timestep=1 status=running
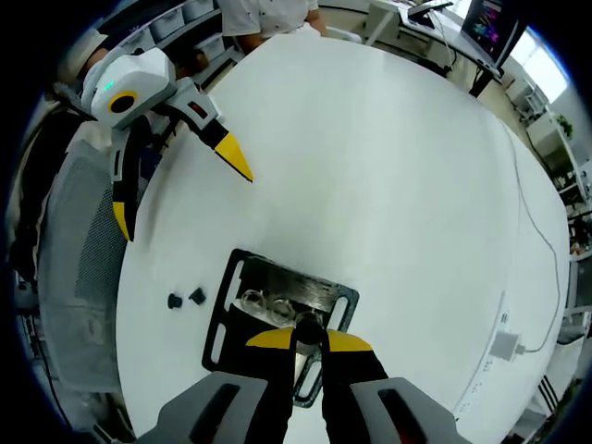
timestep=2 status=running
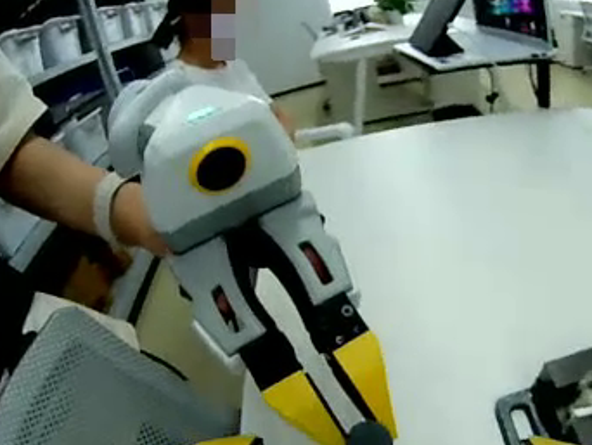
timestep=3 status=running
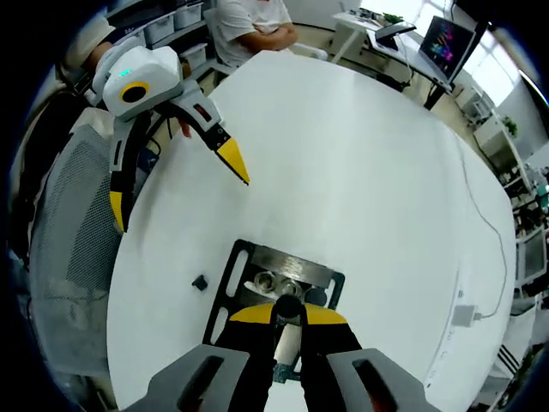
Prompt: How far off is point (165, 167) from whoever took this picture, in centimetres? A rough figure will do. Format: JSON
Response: {"answer_cm": 23}

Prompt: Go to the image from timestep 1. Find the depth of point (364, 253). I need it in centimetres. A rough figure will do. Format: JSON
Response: {"answer_cm": 20}

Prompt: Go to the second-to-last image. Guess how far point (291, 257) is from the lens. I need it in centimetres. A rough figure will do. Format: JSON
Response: {"answer_cm": 17}

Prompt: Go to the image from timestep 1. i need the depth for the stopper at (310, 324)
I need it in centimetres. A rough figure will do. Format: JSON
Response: {"answer_cm": 12}

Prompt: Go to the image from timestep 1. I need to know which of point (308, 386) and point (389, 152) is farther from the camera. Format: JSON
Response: {"answer": "point (389, 152)"}

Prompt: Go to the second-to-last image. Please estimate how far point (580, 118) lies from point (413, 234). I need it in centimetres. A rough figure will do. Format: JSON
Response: {"answer_cm": 45}

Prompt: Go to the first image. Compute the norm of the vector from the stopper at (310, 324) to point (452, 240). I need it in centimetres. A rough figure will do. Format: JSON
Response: {"answer_cm": 20}

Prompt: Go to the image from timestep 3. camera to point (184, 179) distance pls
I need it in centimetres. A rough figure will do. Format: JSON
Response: {"answer_cm": 23}

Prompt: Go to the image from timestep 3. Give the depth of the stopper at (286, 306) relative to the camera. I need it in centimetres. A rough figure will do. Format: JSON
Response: {"answer_cm": 12}

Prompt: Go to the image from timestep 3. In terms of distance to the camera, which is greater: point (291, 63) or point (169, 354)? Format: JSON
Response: {"answer": "point (291, 63)"}

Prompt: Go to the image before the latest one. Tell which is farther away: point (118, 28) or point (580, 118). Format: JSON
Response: {"answer": "point (118, 28)"}

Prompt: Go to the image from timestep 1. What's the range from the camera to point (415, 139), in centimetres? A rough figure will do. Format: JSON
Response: {"answer_cm": 22}

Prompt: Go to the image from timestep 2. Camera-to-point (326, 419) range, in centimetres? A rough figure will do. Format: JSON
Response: {"answer_cm": 13}

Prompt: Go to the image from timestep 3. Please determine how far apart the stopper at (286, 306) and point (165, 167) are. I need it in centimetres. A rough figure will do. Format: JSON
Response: {"answer_cm": 26}

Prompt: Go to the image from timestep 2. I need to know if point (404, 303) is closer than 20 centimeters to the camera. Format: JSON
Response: {"answer": false}

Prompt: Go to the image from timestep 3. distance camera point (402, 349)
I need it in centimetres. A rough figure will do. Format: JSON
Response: {"answer_cm": 18}

